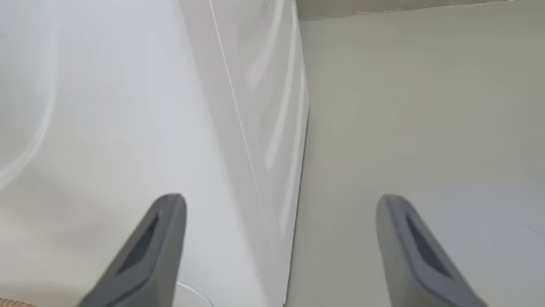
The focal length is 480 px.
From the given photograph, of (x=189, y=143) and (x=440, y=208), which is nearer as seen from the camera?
(x=189, y=143)

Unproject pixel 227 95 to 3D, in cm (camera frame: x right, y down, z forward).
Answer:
(-2.9, -3.7, 30.9)

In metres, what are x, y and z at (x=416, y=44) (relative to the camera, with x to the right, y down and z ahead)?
(0.238, -0.181, 0.796)

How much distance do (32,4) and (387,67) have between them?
0.599m

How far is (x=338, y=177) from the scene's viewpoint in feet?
2.012

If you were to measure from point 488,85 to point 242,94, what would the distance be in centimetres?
48.5

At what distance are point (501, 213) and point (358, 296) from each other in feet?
0.616

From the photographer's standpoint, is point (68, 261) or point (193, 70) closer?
point (193, 70)

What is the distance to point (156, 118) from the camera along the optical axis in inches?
11.10

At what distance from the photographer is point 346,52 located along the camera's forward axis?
0.813 meters

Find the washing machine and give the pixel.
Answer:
[128, 25]

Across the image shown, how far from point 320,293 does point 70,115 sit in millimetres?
317

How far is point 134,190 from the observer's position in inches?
12.93

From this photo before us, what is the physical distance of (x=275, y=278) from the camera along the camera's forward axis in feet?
1.435

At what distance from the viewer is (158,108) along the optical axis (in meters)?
0.276

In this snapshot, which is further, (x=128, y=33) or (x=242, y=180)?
(x=242, y=180)

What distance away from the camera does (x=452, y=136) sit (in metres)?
0.631

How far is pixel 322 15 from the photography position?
915mm
